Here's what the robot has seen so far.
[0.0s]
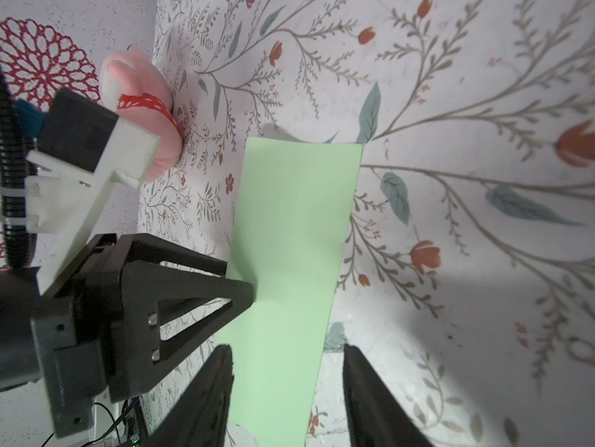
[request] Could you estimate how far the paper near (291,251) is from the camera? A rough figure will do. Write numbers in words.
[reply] Sixteen centimetres.
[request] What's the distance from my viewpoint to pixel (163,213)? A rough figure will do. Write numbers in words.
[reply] Thirty-eight centimetres.
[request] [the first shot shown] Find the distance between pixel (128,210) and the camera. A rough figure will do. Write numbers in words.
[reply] Fifty-seven centimetres.
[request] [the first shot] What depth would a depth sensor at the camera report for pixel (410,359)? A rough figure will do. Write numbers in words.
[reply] Eleven centimetres.
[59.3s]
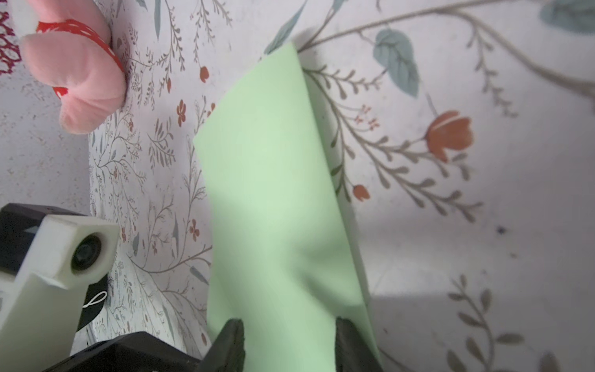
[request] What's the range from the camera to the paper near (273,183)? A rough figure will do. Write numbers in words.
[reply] Twelve centimetres.
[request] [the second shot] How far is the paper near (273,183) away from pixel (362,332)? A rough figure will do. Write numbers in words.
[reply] Six centimetres.
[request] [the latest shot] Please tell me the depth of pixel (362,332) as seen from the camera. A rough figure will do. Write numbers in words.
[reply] Nine centimetres.
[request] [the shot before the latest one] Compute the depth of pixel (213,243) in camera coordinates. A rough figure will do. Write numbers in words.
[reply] Twenty-five centimetres.
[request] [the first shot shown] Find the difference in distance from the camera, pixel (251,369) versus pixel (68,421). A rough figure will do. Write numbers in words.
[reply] Eight centimetres.
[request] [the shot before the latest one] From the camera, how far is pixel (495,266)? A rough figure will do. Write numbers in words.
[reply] Nine centimetres.
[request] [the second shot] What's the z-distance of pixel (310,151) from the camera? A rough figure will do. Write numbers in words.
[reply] Ten centimetres.
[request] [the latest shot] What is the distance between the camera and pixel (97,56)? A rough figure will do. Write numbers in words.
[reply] Twenty-four centimetres.
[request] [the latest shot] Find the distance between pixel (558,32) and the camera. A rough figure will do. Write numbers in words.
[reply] Six centimetres.
